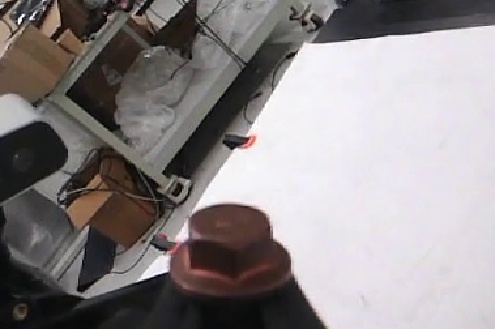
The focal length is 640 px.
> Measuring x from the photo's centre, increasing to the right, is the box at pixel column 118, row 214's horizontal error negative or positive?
negative
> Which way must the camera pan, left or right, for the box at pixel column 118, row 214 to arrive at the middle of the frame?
left
